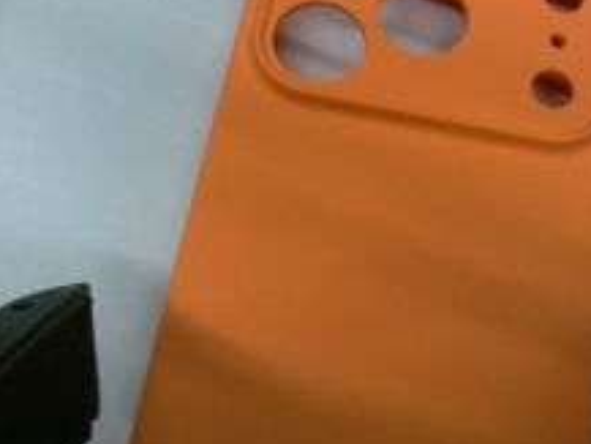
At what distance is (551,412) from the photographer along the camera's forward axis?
0.314 ft

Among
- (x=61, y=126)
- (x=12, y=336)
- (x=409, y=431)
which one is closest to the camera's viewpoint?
(x=12, y=336)

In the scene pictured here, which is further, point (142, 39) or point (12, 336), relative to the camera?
point (142, 39)

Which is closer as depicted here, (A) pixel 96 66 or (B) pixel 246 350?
(B) pixel 246 350

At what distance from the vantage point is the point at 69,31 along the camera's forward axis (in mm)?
125

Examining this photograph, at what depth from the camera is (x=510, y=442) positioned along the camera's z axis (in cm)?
9.5

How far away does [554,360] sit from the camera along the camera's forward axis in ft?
0.321

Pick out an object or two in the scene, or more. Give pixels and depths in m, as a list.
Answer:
- orange phone case (401, 276): 0.101 m

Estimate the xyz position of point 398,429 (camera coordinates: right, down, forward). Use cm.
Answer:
(1.7, 3.4, 9.6)

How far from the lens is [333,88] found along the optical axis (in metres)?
0.108

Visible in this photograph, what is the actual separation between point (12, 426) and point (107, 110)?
0.071m

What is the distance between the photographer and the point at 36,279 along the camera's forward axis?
4.31 inches

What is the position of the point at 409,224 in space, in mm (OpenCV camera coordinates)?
(20, 1, 103)

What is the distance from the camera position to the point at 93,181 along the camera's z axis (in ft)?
0.377

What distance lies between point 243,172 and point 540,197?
0.053m

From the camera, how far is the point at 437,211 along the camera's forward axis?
0.104 meters

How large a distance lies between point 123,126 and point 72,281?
0.032 m
